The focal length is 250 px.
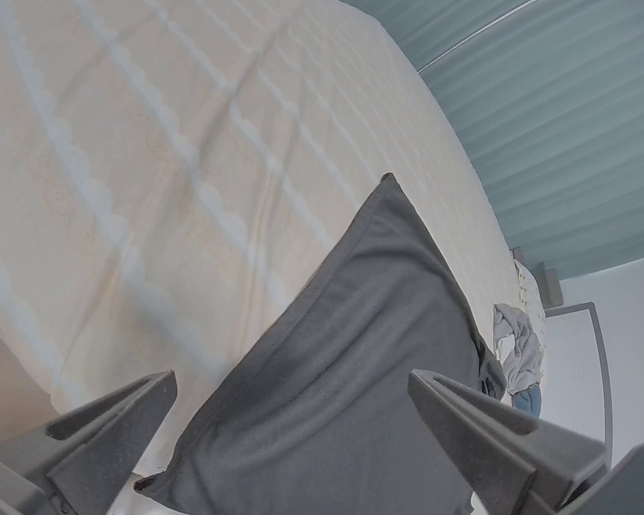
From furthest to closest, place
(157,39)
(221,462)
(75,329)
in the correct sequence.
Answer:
(157,39), (221,462), (75,329)

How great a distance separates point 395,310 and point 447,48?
5.052ft

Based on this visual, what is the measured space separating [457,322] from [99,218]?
49.6cm

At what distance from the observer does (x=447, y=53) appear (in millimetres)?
1080

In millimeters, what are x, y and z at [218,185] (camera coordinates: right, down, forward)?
(-77, -55, 178)

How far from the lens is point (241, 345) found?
0.528 feet

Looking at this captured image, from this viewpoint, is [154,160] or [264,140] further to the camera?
[264,140]

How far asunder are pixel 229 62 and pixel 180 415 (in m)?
0.311

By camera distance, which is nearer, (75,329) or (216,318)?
(75,329)

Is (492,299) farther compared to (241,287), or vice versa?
(492,299)

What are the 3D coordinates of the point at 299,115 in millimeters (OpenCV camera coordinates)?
(-23, -162, 265)

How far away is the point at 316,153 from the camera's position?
26.8cm

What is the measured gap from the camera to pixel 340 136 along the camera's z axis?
1.028 feet

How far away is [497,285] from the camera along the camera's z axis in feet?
2.603

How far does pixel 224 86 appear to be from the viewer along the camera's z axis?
0.652ft

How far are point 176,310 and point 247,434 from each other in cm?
9.5

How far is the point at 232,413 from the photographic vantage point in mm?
140

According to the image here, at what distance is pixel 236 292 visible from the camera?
0.168 meters

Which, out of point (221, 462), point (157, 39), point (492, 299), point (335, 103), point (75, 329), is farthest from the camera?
point (492, 299)

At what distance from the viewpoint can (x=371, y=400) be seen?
229 mm

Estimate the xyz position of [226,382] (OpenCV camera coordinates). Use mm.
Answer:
(-58, 79, 143)

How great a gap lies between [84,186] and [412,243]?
0.362m

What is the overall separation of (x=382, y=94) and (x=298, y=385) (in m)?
0.564
